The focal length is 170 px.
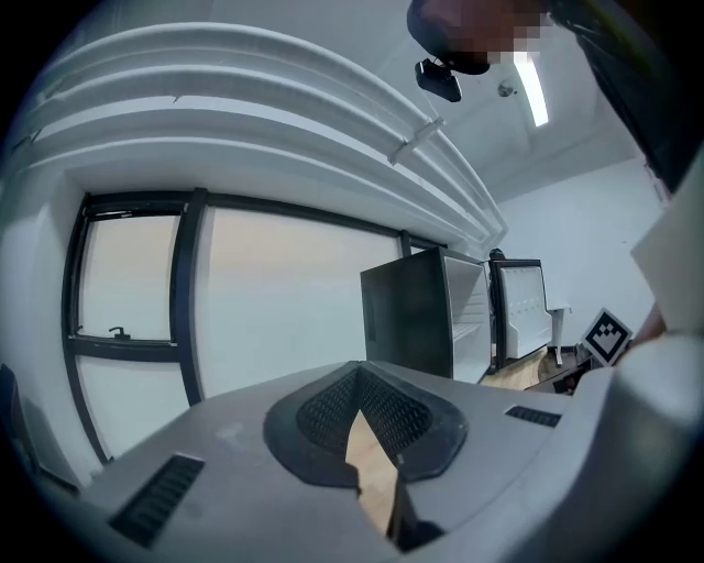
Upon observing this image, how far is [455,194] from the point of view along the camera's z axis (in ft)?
4.231

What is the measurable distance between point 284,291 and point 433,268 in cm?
83.2

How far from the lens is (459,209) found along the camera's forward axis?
155.7cm

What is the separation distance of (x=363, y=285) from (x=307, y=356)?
63.0cm

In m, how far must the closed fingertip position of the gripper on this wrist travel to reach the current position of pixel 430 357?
0.371

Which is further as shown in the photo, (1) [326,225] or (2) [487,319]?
(1) [326,225]

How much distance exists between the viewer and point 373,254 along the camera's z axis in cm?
137.3

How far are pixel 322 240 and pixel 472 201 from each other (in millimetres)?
1576

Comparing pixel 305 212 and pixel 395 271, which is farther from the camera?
pixel 305 212

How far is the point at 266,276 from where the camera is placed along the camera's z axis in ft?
2.974

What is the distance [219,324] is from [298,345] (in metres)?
0.461

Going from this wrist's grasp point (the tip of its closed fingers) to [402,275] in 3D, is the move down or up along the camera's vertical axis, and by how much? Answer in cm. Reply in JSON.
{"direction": "up", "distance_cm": 6.8}

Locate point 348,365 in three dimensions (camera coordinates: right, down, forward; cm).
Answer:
(-0.4, 5.6, 10.2)

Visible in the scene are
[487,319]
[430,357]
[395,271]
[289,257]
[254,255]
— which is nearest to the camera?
[430,357]

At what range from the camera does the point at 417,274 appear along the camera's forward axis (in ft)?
1.422

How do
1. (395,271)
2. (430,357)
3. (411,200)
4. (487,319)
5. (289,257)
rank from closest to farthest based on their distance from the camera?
(430,357) < (395,271) < (487,319) < (289,257) < (411,200)

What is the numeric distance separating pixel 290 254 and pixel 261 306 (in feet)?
1.195

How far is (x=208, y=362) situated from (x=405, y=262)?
104.9 centimetres

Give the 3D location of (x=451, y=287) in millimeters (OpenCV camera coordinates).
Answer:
(454, 34, 704)

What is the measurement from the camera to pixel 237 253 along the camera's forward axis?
2.739 ft

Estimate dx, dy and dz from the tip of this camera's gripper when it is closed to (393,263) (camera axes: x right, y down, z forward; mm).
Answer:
(116, -106, 397)

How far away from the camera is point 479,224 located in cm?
192.4

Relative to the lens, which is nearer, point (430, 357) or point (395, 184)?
point (430, 357)

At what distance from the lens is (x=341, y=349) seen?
1071 mm

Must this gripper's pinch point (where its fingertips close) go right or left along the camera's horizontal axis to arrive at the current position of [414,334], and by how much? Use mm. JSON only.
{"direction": "right", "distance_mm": 161}

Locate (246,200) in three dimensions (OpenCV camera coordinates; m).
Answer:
(-0.660, -0.495, 0.869)

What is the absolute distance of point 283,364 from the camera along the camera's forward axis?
86.0 centimetres
